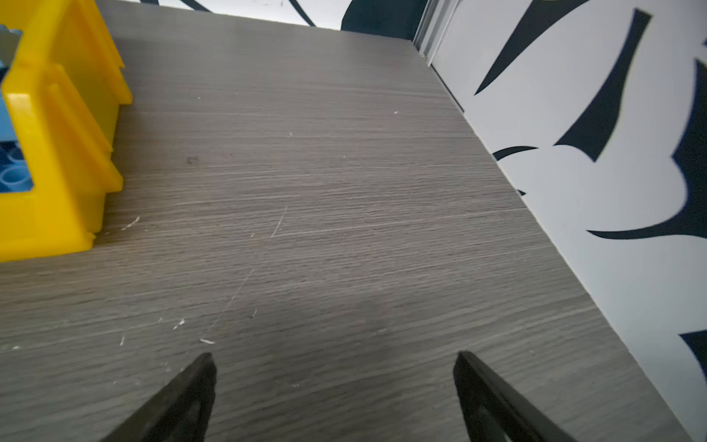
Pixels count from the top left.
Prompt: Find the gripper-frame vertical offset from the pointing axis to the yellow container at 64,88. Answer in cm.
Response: In the tool frame, the vertical correction needed to align with the yellow container at 64,88 is 8.8 cm up.

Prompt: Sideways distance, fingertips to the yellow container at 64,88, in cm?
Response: Roughly 13.4 cm left for the yellow container at 64,88.

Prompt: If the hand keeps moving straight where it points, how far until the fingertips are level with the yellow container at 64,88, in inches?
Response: 3.1 in ahead.

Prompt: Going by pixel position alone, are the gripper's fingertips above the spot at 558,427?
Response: Yes.

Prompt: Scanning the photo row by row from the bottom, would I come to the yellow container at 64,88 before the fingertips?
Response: No.

